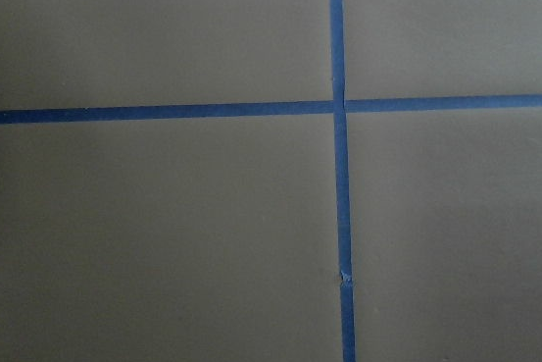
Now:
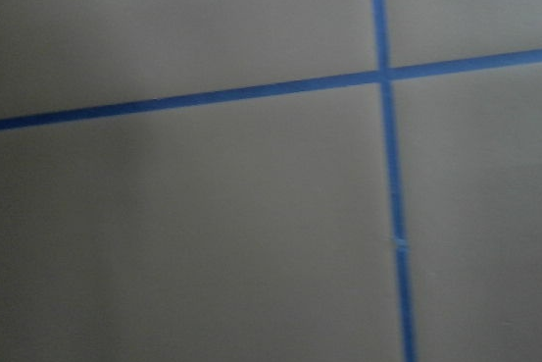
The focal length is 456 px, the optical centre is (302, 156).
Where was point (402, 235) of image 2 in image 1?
[348, 271]
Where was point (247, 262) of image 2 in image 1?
[180, 296]
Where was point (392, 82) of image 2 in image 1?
[346, 114]
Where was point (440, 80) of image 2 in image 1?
[393, 116]
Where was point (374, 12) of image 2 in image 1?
[333, 41]
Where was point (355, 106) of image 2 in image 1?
[307, 135]
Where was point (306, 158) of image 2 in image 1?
[252, 186]
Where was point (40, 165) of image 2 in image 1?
out of view
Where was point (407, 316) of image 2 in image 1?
[346, 353]
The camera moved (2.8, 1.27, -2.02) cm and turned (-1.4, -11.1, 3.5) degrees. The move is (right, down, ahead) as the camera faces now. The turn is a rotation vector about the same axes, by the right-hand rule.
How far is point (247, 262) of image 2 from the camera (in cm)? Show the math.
Match in image 1: (180, 296)
Lens distortion: small
Corrected for the turn = (180, 296) rotated by (1.4, 11.1, -3.5) degrees = (280, 284)
Disparity in x = 280 - 247 = 33 px
Pixels from centre = 280 - 302 = -22 px
Depth = (focal length × move right - pixels from centre × move ahead) / disparity = (456 × 2.8 - (-22) × (-2.02)) / 33 = (1276.8 - 44.44) / 33 = 1232.36 / 33 = 37.3 cm
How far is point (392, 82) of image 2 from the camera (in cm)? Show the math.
Match in image 1: (346, 114)
Lens distortion: small
Corrected for the turn = (346, 114) rotated by (1.4, 11.1, -3.5) degrees = (435, 95)
Disparity in x = 435 - 392 = 43 px
Pixels from centre = 435 - 302 = 133 px
Depth = (focal length × move right - pixels from centre × move ahead) / disparity = (456 × 2.8 - 133 × (-2.02)) / 43 = (1276.8 - (-268.66)) / 43 = 1545.46 / 43 = 35.9 cm
